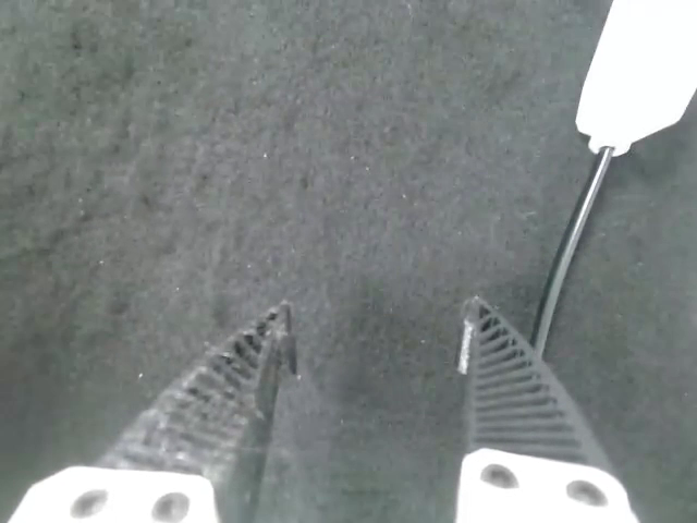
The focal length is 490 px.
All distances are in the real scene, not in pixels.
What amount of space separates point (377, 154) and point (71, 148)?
3.74 inches

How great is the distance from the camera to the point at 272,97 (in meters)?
0.16

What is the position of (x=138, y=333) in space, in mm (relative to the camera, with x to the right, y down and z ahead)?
(-60, 24, 147)

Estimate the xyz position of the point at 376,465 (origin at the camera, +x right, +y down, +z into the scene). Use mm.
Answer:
(10, 61, 142)

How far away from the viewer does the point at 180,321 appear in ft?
0.48

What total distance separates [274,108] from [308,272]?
5.3 centimetres

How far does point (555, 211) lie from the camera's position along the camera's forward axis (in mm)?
150

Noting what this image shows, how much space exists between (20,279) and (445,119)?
0.14m

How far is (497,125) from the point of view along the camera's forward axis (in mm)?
154

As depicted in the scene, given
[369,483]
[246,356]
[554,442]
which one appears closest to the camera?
[554,442]

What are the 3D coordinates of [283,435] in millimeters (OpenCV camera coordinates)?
(-17, 52, 143)

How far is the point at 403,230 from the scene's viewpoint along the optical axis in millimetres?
150

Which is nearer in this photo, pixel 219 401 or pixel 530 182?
pixel 219 401

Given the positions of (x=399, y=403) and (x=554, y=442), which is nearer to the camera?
(x=554, y=442)

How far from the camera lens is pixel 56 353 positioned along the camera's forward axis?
0.483 feet

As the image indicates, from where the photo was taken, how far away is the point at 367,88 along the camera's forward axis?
0.16m

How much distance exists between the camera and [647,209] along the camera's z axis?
150 millimetres

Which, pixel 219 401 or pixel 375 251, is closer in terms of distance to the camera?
pixel 219 401

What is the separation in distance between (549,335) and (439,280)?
3.6 cm

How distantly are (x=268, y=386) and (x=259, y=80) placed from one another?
0.322ft

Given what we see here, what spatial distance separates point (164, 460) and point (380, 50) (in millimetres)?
131

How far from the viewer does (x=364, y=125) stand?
0.15m

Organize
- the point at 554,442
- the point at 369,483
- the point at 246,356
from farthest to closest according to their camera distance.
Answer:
1. the point at 369,483
2. the point at 246,356
3. the point at 554,442
